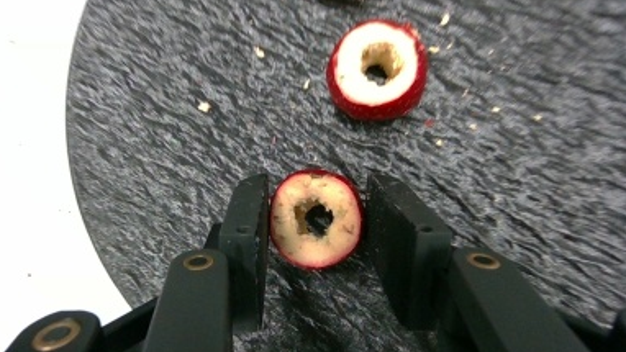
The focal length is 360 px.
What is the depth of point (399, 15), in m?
0.122
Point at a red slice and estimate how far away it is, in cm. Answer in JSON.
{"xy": [382, 46], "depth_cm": 10.6}
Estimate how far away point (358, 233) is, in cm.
8.2
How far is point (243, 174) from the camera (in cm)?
13.3
